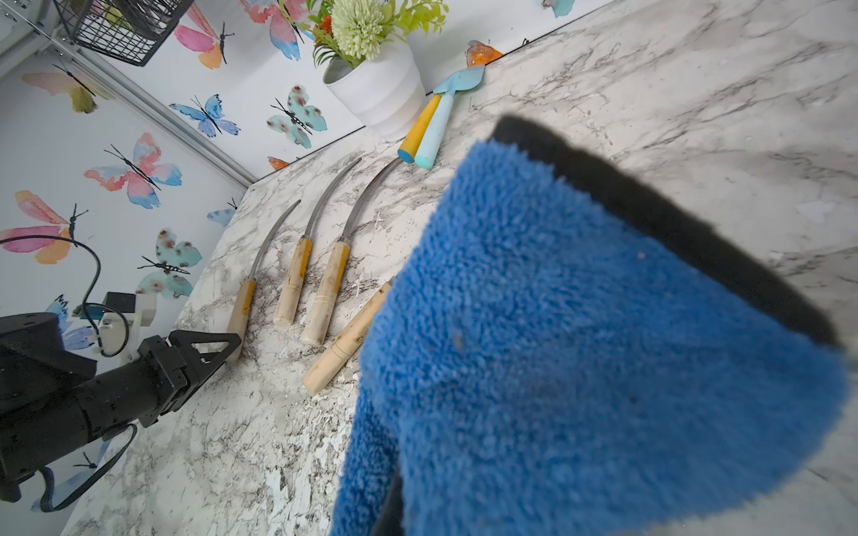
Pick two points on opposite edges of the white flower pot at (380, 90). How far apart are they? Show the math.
Actual size ≈ 11.3 cm
Opposite edges: (345, 105), (421, 81)
Size in the image = √((421 - 345)² + (105 - 81)²) = 80 px
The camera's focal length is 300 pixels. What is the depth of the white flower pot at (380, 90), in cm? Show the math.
Depth = focal length · actual size / size in the image = 300 · 11.3 / 80 = 42.4 cm
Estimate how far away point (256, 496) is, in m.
0.297
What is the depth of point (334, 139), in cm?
65.7
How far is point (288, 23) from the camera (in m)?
0.480
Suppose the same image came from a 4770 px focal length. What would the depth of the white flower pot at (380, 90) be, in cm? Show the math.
Depth = focal length · actual size / size in the image = 4770 · 11.3 / 80 = 673.8 cm
